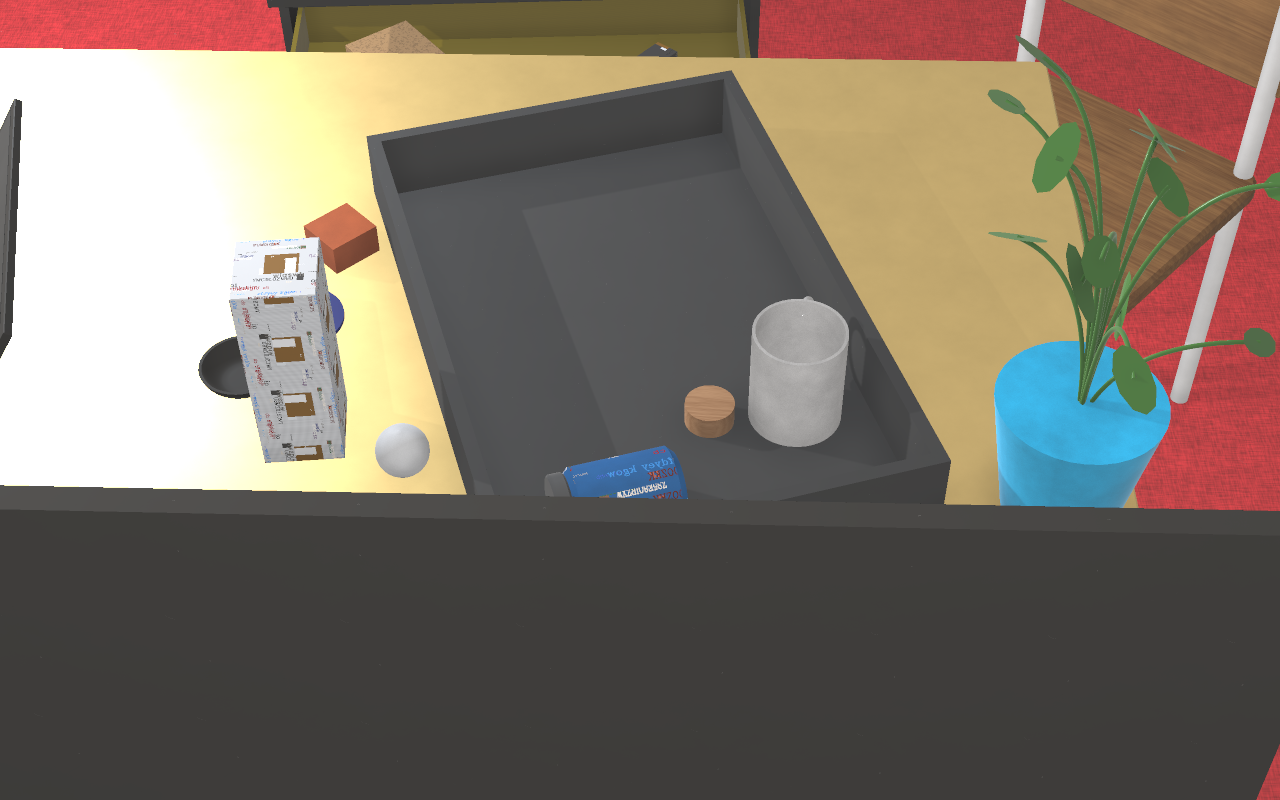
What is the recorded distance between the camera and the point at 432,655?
48.85 inches

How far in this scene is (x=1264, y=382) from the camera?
3.01m

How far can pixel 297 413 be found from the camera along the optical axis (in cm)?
165.6

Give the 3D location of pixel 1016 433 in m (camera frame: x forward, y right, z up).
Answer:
(1.537, 0.313, -0.028)

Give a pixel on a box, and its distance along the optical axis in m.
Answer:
(289, 348), 1.599 m

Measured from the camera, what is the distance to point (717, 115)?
2.02m

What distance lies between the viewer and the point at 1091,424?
60.76 inches

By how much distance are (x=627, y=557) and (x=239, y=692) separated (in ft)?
1.02

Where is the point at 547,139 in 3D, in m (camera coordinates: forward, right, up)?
(1.975, -0.099, 0.279)

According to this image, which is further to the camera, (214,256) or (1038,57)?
(214,256)

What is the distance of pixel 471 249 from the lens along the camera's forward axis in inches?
74.94

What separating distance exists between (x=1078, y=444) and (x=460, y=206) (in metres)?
0.74

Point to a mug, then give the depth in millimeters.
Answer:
(797, 389), 1652 millimeters

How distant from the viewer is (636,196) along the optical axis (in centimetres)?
196.2

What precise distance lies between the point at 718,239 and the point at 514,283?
0.22 meters

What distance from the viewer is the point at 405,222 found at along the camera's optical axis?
1.82m

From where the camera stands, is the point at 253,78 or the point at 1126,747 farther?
the point at 253,78

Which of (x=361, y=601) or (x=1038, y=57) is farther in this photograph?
(x=1038, y=57)

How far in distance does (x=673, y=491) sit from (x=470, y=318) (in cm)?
34.7
